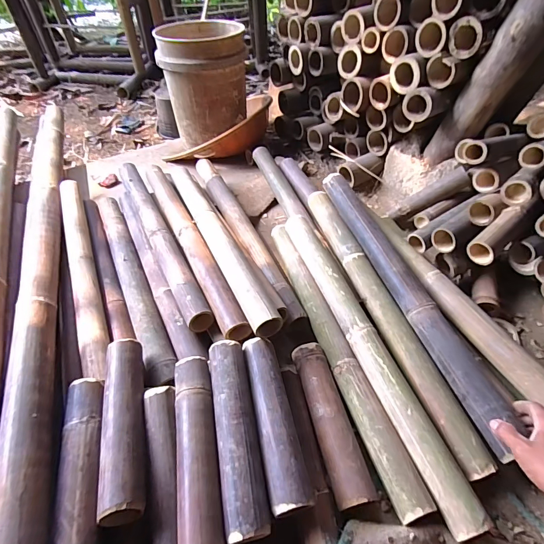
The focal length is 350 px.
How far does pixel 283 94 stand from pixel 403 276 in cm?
85.0

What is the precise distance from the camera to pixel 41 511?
0.425 meters

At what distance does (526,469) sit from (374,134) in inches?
34.64

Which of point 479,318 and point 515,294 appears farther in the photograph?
point 515,294

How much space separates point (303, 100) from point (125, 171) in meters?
0.647

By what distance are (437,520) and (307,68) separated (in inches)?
45.11

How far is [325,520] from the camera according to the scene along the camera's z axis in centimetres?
46.6

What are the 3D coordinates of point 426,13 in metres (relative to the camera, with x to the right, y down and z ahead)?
(0.359, -0.600, 0.802)

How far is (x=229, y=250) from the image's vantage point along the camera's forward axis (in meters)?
0.733

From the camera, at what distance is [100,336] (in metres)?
0.658

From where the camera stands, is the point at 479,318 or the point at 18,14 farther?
the point at 18,14

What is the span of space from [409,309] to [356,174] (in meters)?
0.525

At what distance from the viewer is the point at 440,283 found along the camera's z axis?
0.686 metres

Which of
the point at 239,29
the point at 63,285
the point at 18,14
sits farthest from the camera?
the point at 18,14

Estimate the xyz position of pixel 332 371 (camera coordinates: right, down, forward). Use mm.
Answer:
(111, 182, 634)

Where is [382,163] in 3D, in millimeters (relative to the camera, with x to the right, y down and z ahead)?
(334, -327, 1045)

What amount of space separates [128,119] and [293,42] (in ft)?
4.101

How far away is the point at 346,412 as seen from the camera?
585 mm

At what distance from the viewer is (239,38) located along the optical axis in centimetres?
110.0

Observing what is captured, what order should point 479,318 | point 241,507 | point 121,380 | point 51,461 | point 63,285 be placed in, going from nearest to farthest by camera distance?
1. point 241,507
2. point 51,461
3. point 121,380
4. point 479,318
5. point 63,285

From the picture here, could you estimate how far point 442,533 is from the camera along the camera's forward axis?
48.1 centimetres

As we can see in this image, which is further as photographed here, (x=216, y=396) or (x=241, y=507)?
(x=216, y=396)

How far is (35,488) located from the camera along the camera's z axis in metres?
0.435
